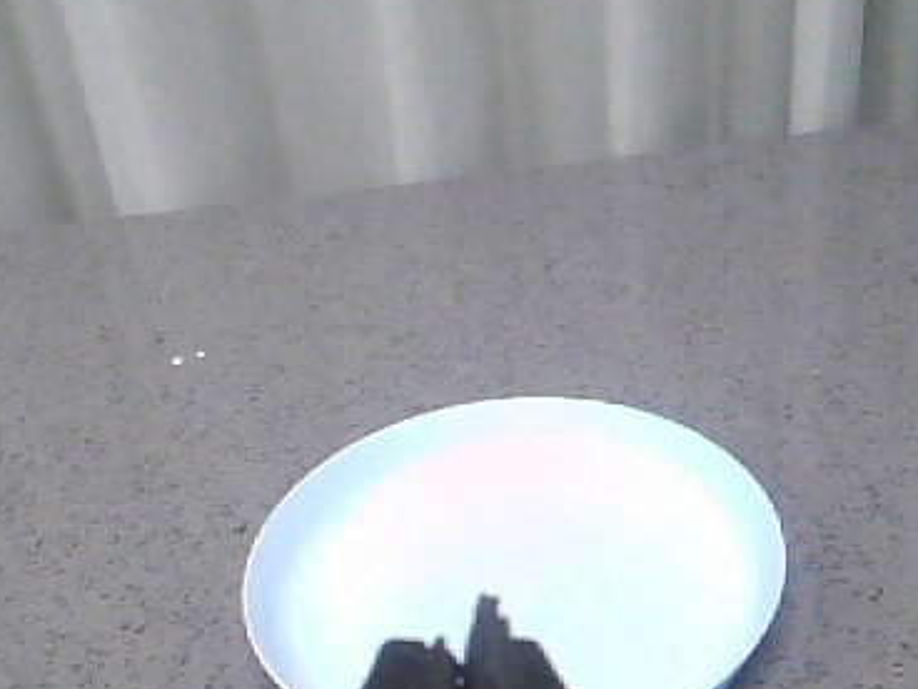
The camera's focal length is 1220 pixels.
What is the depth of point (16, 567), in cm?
47.7
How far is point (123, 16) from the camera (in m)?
0.669
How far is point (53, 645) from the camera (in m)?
0.437
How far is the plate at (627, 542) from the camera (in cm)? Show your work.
True span ≈ 18.3 cm
Edges: (256, 545), (781, 590)
Apparent span = sqrt((781 - 256)^2 + (590 - 545)^2) = 527 px
Distance = focal length * true span / apparent span = 1220 * 18.3 / 527 = 42.4 cm
